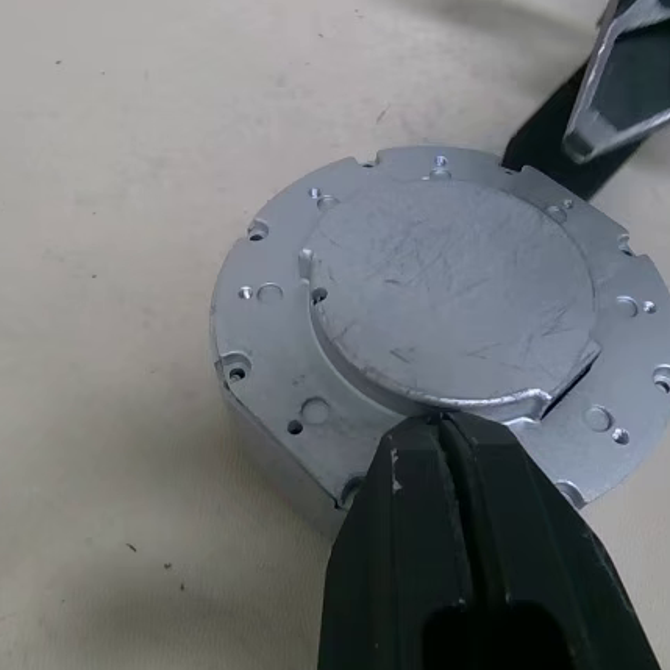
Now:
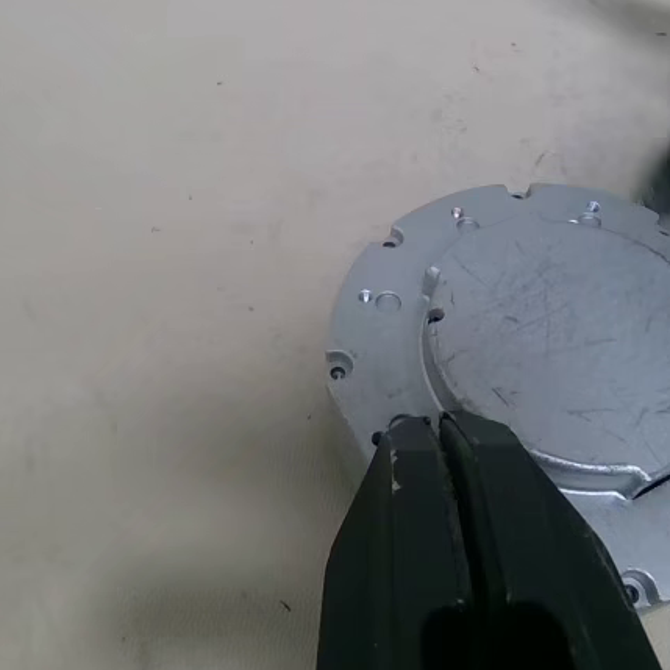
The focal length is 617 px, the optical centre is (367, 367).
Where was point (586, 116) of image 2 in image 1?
[427, 74]
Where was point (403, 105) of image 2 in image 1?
[248, 74]
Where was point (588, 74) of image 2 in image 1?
[428, 35]
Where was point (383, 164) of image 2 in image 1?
[229, 132]
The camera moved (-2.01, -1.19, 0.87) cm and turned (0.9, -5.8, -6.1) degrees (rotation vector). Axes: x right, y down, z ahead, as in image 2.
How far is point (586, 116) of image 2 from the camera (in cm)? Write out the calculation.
Same point in image 1: (427, 74)
Lens distortion: small
With the camera's turn undone = (427, 74) rotated by (-0.9, 5.8, 6.1) degrees = (521, 92)
Disparity in x = 521 - 586 = -65 px
Pixels from centre = 521 - 367 = 154 px
Depth = (focal length · move right - pixels from centre · move ahead) / disparity = (617 · (-2.01) - 154 · 0.87) / (-65) = (-1240.17 - 133.98) / (-65) = -1374.15 / (-65) = 21.1 cm
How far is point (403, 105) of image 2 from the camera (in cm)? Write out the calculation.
Same point in image 1: (248, 74)
Lens distortion: small
With the camera's turn undone = (248, 74) rotated by (-0.9, 5.8, 6.1) degrees = (343, 82)
Disparity in x = 343 - 403 = -60 px
Pixels from centre = 343 - 367 = -24 px
Depth = (focal length · move right - pixels from centre · move ahead) / disparity = (617 · (-2.01) - (-24) · 0.87) / (-60) = (-1240.17 - (-20.88)) / (-60) = -1219.29 / (-60) = 20.3 cm
